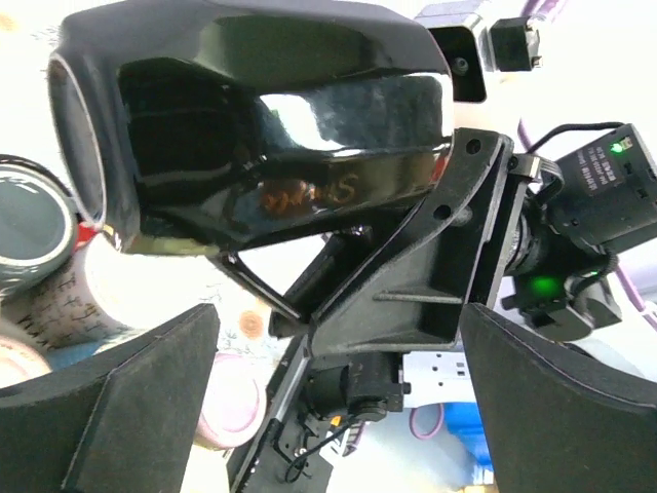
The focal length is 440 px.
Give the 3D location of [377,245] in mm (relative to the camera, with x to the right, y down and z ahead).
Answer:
(21, 0, 186)

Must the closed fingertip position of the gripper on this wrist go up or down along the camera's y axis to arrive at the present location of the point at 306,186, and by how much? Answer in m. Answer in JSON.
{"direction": "up", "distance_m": 0.036}

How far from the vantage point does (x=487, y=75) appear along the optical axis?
0.205m

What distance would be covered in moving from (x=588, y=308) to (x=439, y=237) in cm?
16.3

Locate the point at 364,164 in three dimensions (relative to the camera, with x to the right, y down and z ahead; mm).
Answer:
(10, -23, 124)

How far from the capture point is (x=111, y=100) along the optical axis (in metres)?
0.097

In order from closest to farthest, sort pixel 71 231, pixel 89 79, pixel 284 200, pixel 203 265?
pixel 89 79, pixel 284 200, pixel 71 231, pixel 203 265

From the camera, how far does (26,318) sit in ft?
1.228

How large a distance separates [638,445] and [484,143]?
149mm

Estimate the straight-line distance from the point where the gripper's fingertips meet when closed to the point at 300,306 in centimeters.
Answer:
3.2

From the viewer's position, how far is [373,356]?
0.526 meters

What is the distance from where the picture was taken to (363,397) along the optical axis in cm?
50.9

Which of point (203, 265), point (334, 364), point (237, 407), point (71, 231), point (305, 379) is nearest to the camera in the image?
point (71, 231)

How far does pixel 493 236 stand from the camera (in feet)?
0.681

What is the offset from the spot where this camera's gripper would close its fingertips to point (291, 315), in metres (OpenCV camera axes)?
(-0.019, 0.006, 0.022)

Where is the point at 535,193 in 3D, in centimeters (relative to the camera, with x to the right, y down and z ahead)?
(12.3, -3.1, 25.6)

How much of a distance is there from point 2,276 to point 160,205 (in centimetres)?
26.8

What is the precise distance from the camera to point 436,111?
5.26 inches

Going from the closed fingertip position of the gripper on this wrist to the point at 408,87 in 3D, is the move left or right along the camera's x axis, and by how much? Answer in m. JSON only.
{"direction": "right", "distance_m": 0.019}

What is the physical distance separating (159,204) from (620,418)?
10.1 cm

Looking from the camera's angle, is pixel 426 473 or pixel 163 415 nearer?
pixel 163 415

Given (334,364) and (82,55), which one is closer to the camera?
(82,55)

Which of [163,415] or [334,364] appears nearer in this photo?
[163,415]

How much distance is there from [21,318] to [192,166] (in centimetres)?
35.6

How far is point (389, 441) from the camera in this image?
2.294 ft

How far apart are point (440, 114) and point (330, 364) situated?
1.760 ft

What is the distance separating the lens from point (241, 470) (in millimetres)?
488
